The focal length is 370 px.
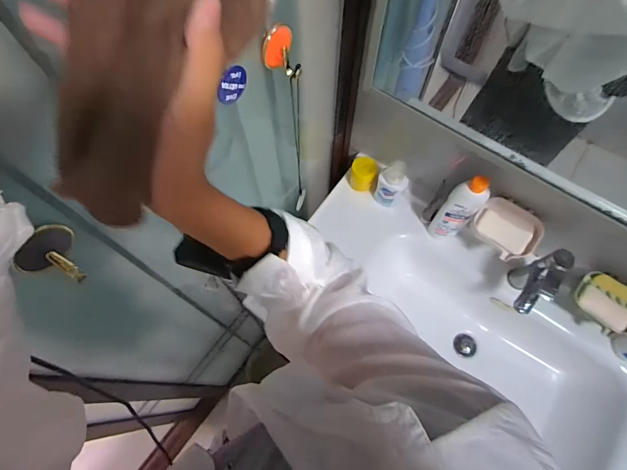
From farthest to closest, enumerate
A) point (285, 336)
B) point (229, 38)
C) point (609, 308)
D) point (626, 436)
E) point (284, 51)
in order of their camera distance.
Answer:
point (626, 436) > point (609, 308) > point (284, 51) > point (285, 336) > point (229, 38)

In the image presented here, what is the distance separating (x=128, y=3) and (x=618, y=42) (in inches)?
35.05

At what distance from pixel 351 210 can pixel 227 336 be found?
1.603 ft

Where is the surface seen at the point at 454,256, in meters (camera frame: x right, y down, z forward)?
(0.350, 0.055, 0.927)

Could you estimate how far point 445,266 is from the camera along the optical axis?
94.4 cm

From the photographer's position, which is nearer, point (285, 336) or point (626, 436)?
point (285, 336)

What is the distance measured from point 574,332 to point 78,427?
952 mm

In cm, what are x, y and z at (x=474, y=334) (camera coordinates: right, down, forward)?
(41.9, 25.8, 96.6)

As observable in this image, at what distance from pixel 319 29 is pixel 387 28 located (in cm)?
36.7

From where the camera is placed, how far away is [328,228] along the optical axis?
962mm

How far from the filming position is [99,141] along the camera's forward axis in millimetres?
212

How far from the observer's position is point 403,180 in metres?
0.856

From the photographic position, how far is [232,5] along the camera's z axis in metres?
0.193

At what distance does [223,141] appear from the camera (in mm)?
541

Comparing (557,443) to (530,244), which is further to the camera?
(557,443)

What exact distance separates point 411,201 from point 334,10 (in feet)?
1.678

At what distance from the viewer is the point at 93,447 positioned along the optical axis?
1.184m

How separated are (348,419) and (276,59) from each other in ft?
1.453

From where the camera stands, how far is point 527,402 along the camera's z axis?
0.956 metres

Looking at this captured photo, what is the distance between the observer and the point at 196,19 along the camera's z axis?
0.600 feet

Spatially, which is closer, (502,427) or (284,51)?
(502,427)

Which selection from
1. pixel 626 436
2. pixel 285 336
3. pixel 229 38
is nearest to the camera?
pixel 229 38

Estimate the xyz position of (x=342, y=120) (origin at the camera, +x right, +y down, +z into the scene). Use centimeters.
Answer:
(6.7, -26.2, 84.6)
